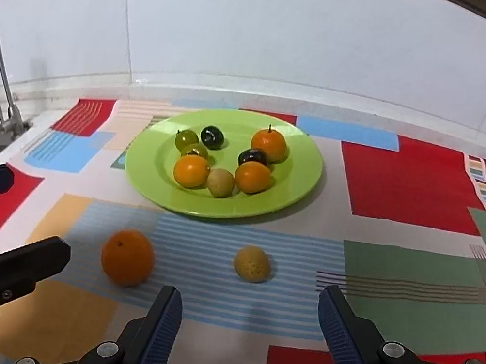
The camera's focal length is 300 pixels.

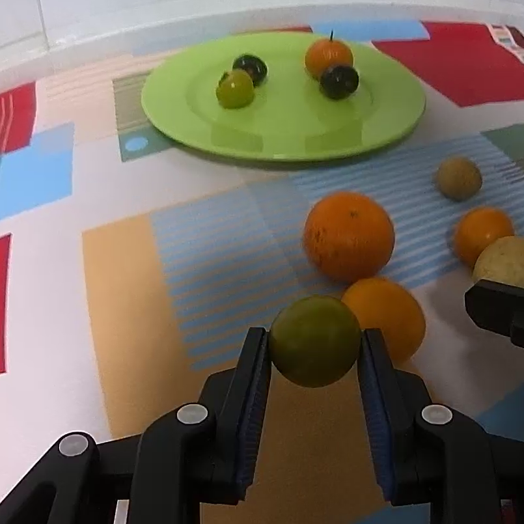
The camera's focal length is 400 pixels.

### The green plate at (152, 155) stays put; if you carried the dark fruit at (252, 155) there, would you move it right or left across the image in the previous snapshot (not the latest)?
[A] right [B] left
B

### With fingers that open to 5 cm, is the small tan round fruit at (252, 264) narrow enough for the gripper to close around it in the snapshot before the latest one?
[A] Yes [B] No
A

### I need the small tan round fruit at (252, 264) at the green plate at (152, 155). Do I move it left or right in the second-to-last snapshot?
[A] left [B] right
A

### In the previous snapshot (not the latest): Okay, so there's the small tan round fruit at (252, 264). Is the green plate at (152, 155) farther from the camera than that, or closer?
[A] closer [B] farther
B

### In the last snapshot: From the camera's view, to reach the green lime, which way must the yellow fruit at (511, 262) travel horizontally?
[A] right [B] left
B

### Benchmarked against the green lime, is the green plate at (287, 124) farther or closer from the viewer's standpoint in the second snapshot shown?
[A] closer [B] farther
B

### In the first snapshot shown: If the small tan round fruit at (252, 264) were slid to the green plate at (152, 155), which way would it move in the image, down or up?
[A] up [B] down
A

